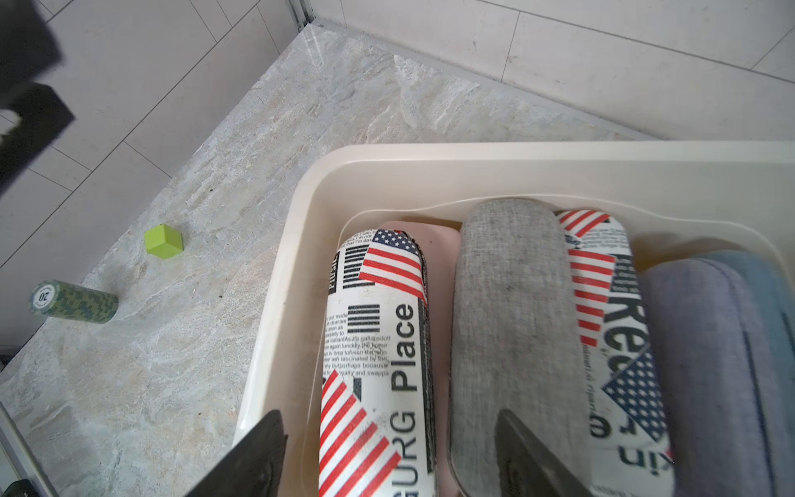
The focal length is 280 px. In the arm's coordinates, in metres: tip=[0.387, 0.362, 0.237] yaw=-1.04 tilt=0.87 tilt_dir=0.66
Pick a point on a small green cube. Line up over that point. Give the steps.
Small green cube: at (161, 239)
Where the gripper would land: (399, 414)
Gap right in the picture ≈ -0.344 m
Gap up in the picture ≈ 0.186 m
Picture right, in the arm's axes = (cos(yaw), sin(yaw)) = (cos(-1.04), sin(-1.04)) = (0.506, -0.862)
Picture up, in the arm's axes = (-sin(yaw), cos(yaw)) = (0.862, 0.506)
Move = gap right × picture right + gap up × picture up = -0.344 × (0.506, -0.862) + 0.186 × (0.862, 0.506) = (-0.014, 0.391) m
New position = tip + move = (0.387, 0.362) + (-0.014, 0.391) = (0.373, 0.753) m
Distance to move = √((-0.014)² + 0.391²) = 0.391 m
Already lined up (within 0.02 m)? 0.391 ≥ 0.02, so no
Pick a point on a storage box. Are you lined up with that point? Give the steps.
Storage box: at (694, 197)
Where the gripper would land: (399, 414)
Gap right in the picture ≈ 0.178 m
Gap up in the picture ≈ 0.111 m
Picture right, in the arm's axes = (cos(yaw), sin(yaw)) = (cos(-1.04), sin(-1.04)) = (0.506, -0.862)
Picture up, in the arm's axes = (-sin(yaw), cos(yaw)) = (0.862, 0.506)
Move = gap right × picture right + gap up × picture up = 0.178 × (0.506, -0.862) + 0.111 × (0.862, 0.506) = (0.186, -0.097) m
New position = tip + move = (0.387, 0.362) + (0.186, -0.097) = (0.573, 0.265) m
Distance to move = √(0.186² + (-0.097)²) = 0.210 m
Lined up (within 0.02 m)? 0.210 ≥ 0.02, so no
